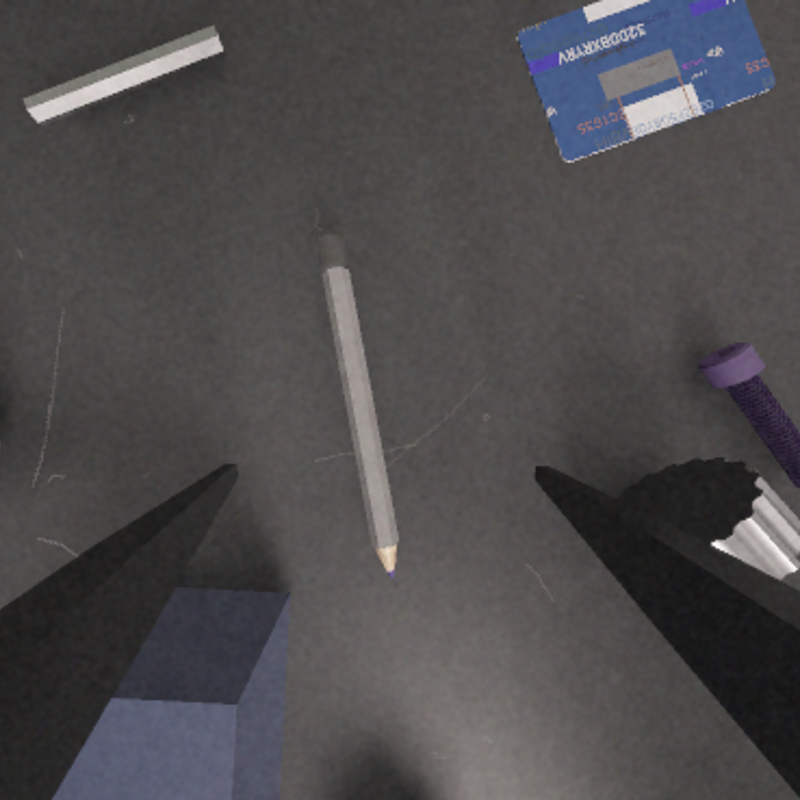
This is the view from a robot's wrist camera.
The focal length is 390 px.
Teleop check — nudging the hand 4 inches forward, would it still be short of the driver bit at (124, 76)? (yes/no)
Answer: No
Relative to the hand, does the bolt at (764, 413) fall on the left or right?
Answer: Right
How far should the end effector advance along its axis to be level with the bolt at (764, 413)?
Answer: 0.5 inches
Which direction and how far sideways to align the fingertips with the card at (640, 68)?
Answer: 3.9 inches to the right
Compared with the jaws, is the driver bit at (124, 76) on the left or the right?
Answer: Left
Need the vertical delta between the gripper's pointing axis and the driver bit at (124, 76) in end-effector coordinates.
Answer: 5.2 inches up
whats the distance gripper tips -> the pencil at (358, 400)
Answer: 1.1 inches
